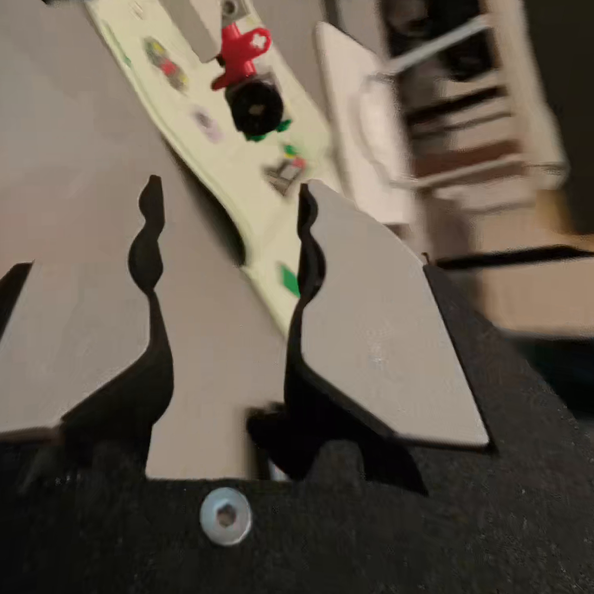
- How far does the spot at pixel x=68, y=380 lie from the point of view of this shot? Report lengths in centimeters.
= 6.7
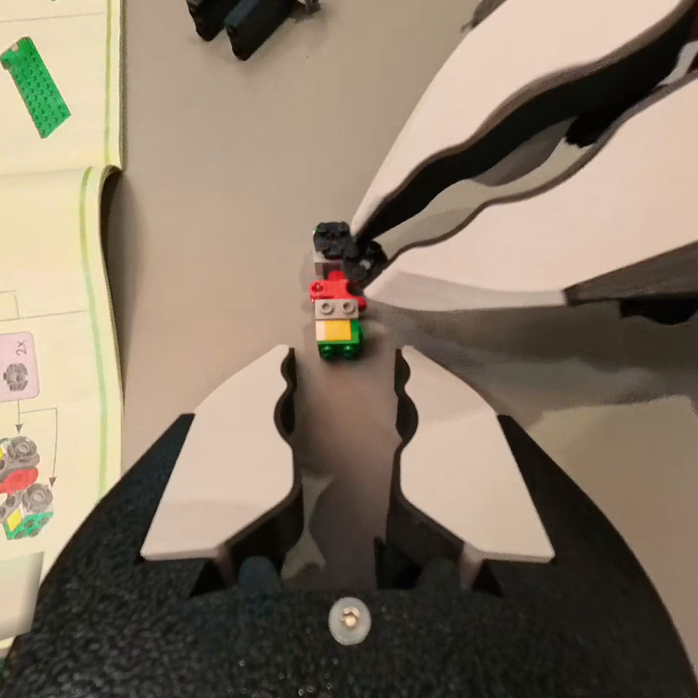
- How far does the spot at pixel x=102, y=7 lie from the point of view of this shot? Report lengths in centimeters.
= 20.5
